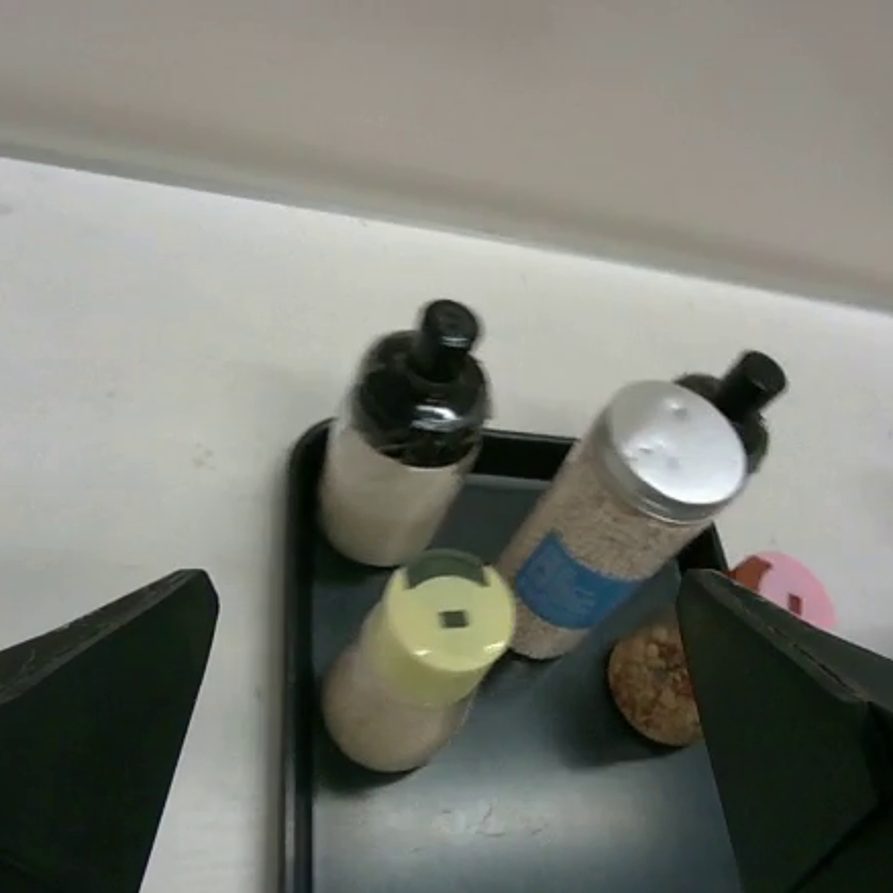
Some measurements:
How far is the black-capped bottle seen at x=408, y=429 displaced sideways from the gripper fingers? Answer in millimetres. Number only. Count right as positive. -19
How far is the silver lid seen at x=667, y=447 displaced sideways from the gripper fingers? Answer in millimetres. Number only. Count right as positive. 78
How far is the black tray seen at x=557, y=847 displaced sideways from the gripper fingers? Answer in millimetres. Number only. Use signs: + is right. 44
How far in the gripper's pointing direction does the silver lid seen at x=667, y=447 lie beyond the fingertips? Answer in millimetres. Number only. 118
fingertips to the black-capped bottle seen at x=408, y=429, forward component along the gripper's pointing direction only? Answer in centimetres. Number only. 14.0
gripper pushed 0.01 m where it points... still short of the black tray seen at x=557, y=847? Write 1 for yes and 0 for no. 1
